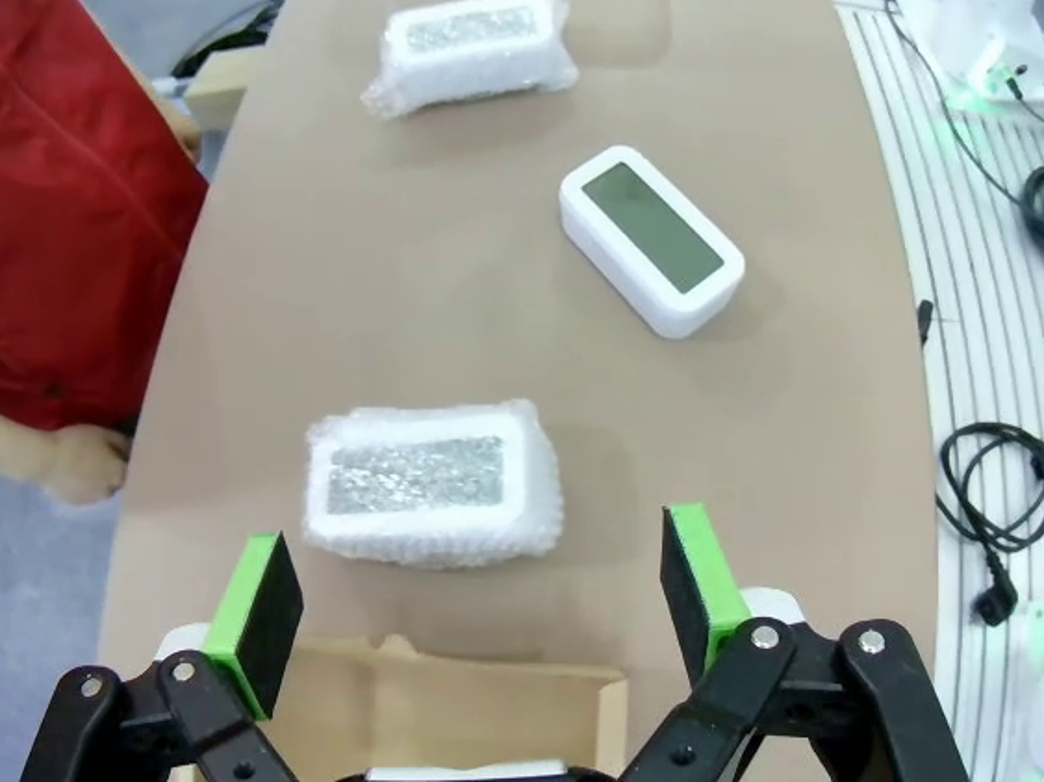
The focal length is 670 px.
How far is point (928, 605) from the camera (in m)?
0.36
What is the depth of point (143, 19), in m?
2.20
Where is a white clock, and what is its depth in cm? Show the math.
Pixel: (662, 254)
Edges: (608, 278), (687, 199)
Size in the image = sqrt((687 - 608)^2 + (278 - 199)^2) = 112 px
Physical size ≈ 7.9 cm
Distance from the camera = focal length * physical size / size in the image = 670 * 7.9 / 112 = 47.3 cm
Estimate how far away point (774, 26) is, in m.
0.56
